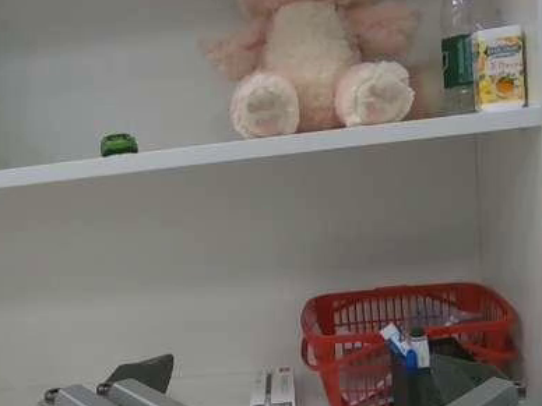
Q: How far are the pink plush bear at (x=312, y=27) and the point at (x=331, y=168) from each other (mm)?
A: 213 mm
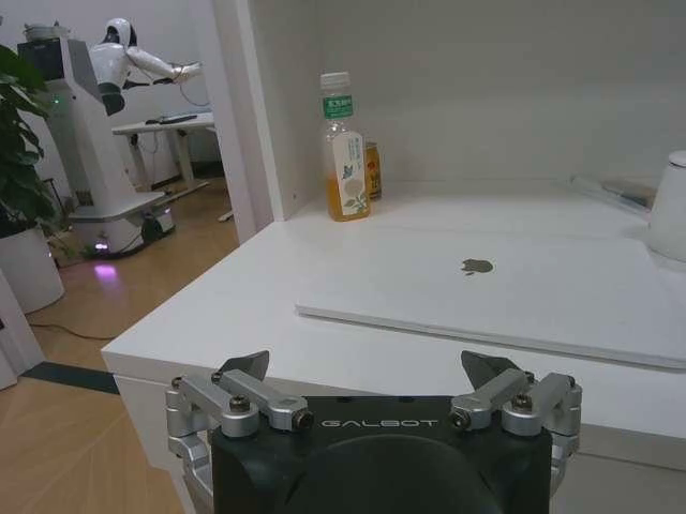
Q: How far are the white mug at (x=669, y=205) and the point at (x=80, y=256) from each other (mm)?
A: 3192 mm
